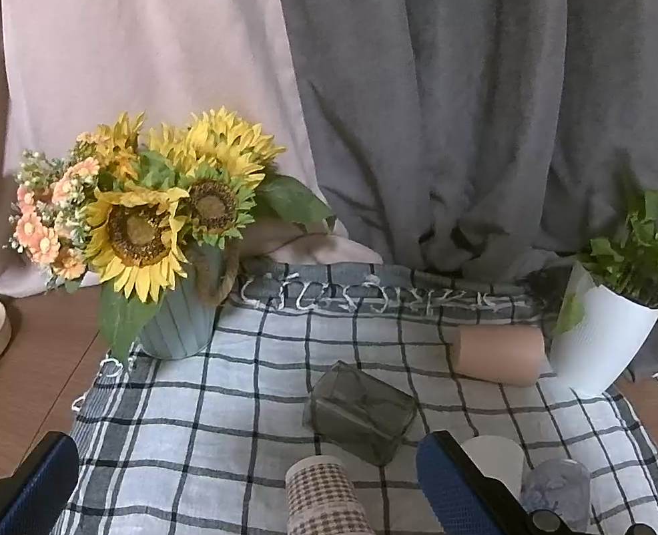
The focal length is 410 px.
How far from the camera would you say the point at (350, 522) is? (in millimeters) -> I'd estimate 241 millimeters.
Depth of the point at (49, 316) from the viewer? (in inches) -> Maybe 19.8 inches.
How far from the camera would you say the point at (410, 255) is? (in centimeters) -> Somewhere near 59.3 centimeters.
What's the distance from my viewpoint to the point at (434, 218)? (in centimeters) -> Roughly 55.9 centimeters.
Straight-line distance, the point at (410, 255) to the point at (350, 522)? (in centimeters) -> Looks like 41.1 centimeters.
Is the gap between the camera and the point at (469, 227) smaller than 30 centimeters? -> no
